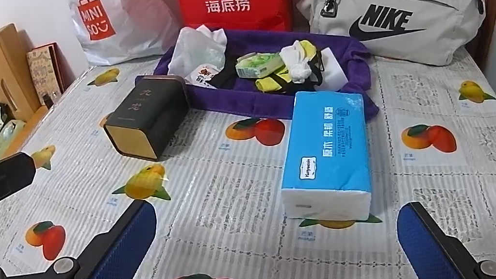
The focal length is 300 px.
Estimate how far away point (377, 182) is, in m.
0.337
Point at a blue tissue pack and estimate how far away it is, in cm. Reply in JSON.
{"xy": [327, 146], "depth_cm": 30.8}
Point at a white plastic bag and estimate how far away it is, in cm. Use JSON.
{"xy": [193, 49], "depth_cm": 51.1}
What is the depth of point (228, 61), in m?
0.552
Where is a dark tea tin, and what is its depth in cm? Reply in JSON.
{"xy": [147, 122], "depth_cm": 36.5}
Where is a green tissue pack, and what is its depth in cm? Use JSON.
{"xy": [256, 66], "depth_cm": 46.2}
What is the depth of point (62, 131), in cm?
45.7
